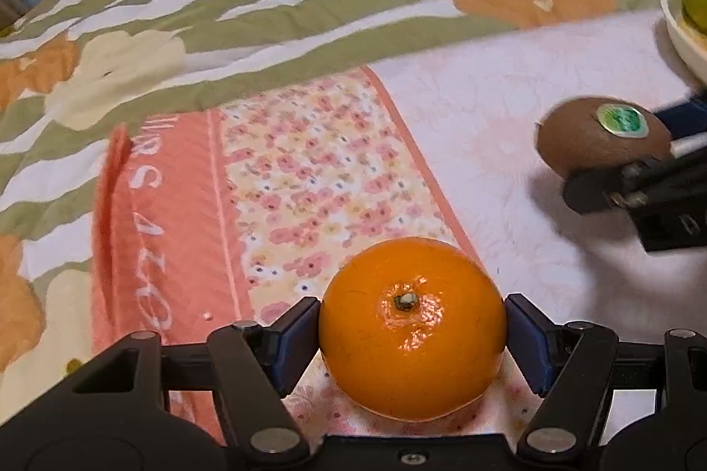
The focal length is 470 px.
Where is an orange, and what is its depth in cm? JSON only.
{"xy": [413, 328], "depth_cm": 12.5}
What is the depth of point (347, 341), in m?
0.128
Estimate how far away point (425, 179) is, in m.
0.252
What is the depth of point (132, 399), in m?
0.065
